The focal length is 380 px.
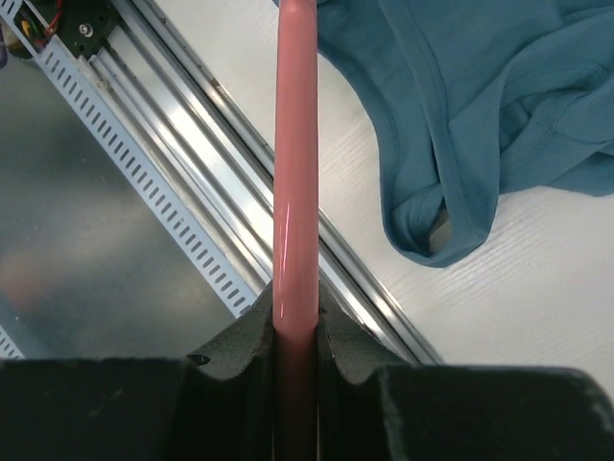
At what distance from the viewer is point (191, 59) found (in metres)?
0.38

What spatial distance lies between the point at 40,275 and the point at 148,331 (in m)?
0.18

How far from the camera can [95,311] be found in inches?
19.28

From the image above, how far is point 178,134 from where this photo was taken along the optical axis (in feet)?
1.30

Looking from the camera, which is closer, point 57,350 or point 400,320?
point 400,320

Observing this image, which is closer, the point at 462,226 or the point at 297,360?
the point at 297,360

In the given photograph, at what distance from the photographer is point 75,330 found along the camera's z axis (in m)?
0.51

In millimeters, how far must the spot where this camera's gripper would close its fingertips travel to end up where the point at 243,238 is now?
258

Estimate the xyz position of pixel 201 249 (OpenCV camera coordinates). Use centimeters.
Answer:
(-11.6, 1.7, 41.6)

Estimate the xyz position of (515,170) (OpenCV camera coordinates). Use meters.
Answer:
(0.164, -0.050, 0.292)

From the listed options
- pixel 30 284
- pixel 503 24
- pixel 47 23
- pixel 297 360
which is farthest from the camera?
pixel 30 284

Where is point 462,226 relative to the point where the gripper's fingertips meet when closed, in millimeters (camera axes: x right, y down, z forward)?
(125, -26, 142)

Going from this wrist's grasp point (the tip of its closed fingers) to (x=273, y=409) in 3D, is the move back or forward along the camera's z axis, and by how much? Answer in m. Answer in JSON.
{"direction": "back", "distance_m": 0.055}

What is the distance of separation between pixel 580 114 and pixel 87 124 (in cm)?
47.2

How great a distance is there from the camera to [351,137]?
344 millimetres

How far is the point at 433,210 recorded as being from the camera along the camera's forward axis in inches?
12.48

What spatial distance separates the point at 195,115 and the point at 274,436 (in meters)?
0.36

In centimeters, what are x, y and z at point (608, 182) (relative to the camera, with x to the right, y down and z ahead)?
(22.8, -3.8, 28.0)

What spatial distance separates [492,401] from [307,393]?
2.69 inches

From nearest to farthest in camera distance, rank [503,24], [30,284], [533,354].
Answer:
[503,24] < [533,354] < [30,284]

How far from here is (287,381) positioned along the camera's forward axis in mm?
93

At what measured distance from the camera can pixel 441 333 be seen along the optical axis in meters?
0.36

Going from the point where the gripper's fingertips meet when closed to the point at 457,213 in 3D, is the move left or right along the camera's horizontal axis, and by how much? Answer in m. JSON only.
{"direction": "right", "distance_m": 0.121}

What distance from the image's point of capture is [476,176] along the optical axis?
0.982 ft

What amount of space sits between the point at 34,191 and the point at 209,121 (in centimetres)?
27.6

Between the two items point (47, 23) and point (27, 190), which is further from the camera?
point (27, 190)

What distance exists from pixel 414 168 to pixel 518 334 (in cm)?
17.7
